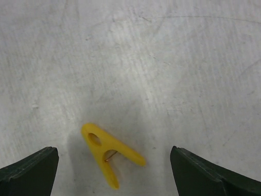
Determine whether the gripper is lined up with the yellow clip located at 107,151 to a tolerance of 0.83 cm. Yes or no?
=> No.
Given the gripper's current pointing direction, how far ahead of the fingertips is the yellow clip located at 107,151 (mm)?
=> 9 mm.
